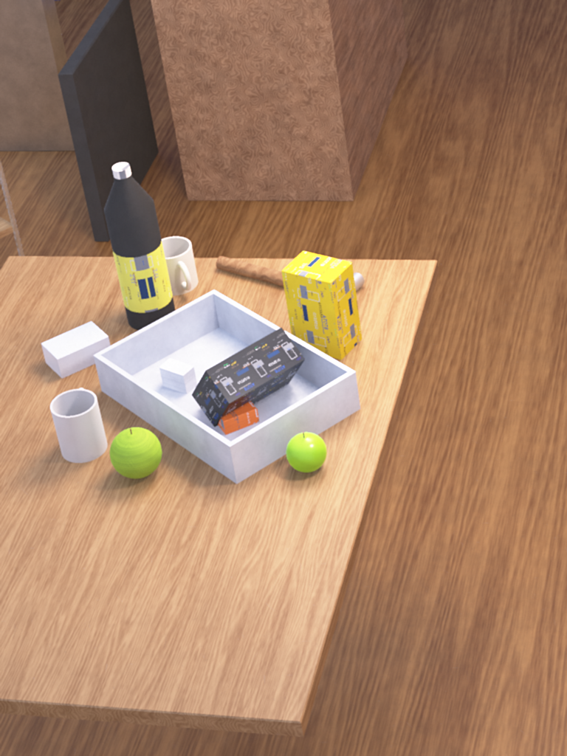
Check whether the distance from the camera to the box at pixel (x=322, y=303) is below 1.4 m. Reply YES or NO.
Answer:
NO.
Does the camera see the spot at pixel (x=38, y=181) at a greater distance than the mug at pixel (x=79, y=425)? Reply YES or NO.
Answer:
YES.
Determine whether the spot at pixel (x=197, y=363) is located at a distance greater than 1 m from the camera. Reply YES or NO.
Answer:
YES.
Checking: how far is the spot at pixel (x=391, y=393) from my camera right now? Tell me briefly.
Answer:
Close to 3.07 m.
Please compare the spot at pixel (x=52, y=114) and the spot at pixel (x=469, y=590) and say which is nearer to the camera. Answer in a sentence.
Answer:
The spot at pixel (x=469, y=590) sits closer.
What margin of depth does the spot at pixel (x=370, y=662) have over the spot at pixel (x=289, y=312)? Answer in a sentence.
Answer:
I'd say 0.51 m.
